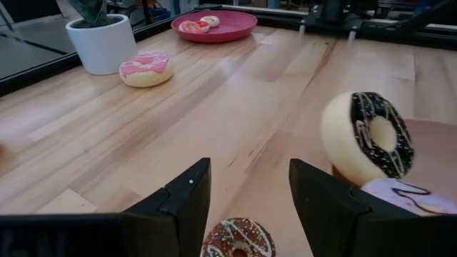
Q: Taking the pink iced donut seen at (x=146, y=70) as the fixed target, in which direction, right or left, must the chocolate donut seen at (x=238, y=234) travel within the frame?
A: left
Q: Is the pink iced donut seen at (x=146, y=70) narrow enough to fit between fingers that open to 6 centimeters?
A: no
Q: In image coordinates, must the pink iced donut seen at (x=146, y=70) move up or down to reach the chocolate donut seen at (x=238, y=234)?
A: down
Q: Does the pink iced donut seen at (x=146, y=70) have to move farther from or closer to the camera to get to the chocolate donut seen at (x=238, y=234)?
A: closer
